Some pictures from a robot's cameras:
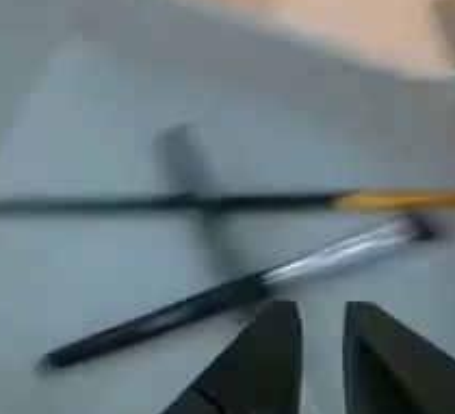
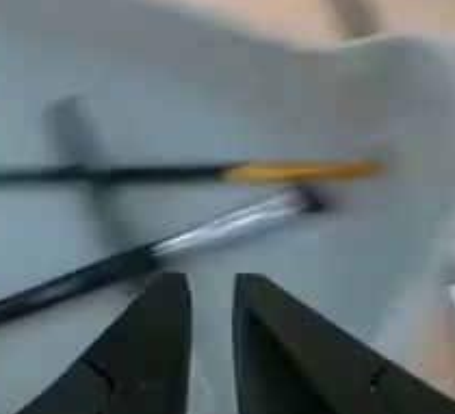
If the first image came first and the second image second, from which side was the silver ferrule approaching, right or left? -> Right.
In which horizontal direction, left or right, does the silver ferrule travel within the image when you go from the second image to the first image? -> Right.
